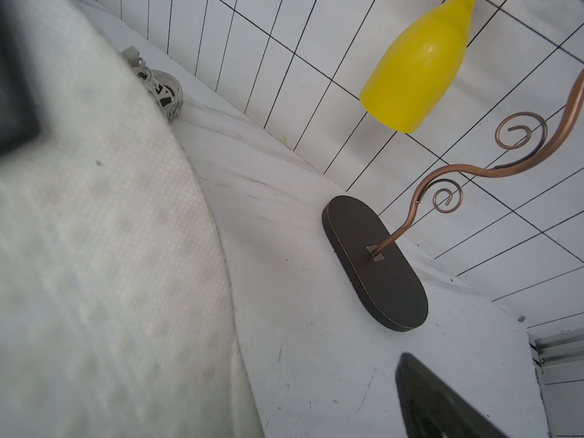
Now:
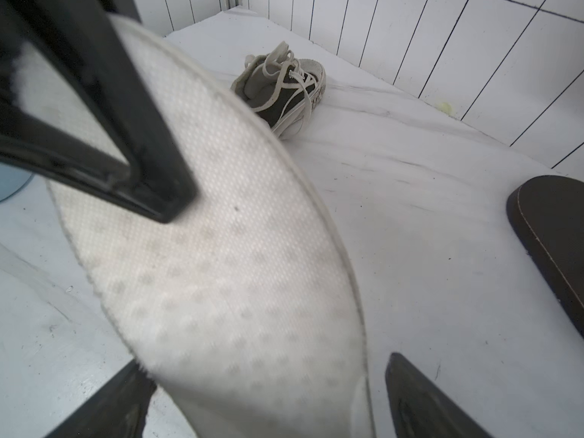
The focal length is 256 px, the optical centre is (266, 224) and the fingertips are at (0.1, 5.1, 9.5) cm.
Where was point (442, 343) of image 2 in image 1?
[283, 330]
